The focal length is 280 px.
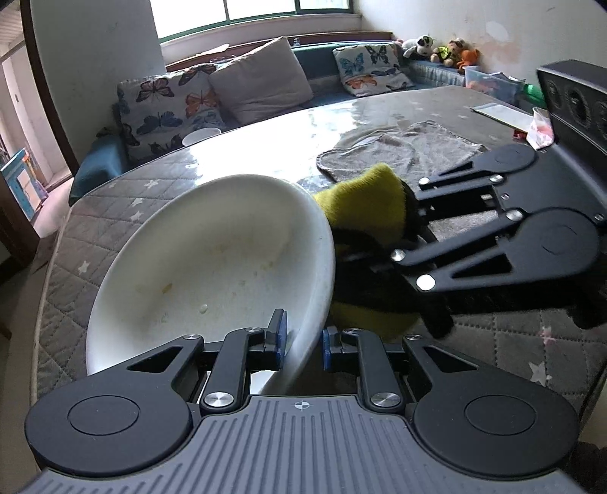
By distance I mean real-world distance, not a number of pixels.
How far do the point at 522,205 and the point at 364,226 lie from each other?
89mm

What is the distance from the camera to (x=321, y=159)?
0.390m

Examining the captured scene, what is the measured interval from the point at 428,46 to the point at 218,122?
1788mm

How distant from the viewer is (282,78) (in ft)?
4.927

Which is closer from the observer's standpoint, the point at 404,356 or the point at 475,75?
the point at 404,356

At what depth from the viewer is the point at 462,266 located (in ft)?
0.353

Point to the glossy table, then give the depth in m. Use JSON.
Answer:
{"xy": [265, 148], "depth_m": 0.451}

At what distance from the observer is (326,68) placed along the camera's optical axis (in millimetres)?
1701

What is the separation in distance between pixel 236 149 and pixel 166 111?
119.4 cm

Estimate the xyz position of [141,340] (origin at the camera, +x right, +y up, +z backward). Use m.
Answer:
(-0.125, -0.070, -0.186)

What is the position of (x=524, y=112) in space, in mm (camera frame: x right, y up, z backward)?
(646, 400, -565)

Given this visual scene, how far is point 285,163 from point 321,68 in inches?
67.75

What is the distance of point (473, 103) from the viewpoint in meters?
0.592

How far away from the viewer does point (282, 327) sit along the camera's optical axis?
12.0 centimetres

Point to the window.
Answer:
(242, 11)

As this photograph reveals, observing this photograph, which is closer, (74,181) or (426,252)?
(426,252)

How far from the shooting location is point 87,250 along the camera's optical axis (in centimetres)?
31.7

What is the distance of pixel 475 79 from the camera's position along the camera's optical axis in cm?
141.3

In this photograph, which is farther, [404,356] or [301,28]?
[301,28]
